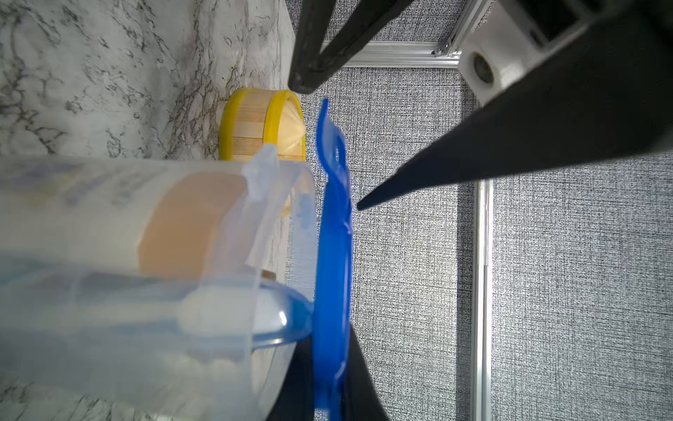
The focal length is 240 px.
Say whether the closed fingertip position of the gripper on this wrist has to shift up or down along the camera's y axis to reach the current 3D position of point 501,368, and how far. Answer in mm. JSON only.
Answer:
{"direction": "down", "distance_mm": 310}

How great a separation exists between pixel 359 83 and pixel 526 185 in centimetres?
50.8

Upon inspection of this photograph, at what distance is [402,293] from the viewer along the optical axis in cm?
60.0

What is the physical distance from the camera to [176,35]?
0.650ft

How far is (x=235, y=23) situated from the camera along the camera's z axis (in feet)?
0.941

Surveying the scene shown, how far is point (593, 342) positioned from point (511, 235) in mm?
272

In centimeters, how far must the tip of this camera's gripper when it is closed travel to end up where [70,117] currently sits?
17.4

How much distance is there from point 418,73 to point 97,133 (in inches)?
28.78

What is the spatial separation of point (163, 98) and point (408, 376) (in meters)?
0.695

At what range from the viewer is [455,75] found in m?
0.660

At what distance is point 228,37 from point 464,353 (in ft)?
2.444

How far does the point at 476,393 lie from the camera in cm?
54.3

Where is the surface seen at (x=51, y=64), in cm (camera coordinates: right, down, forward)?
(-14.1, -6.6, 12.0)

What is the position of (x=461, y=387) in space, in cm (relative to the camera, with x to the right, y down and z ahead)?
(32.0, 40.9, 56.2)

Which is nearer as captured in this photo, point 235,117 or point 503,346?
point 235,117

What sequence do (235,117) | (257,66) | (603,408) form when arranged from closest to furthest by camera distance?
(235,117) < (257,66) < (603,408)

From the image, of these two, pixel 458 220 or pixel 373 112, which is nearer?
pixel 458 220

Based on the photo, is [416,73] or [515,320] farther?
[416,73]

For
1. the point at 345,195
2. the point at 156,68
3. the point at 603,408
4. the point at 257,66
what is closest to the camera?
the point at 345,195

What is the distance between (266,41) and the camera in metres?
0.384

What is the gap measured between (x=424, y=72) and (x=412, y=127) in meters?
0.156

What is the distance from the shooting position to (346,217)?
0.078 metres

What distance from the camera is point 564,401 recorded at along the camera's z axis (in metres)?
0.534

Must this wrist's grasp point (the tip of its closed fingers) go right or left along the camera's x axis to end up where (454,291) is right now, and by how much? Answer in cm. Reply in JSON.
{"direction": "right", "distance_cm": 31.6}

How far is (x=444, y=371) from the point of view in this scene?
569 millimetres

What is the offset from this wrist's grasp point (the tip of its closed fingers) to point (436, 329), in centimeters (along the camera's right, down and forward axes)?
(26.9, 24.0, 48.7)

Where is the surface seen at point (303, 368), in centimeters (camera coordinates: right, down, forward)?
(-0.7, 4.5, 6.9)
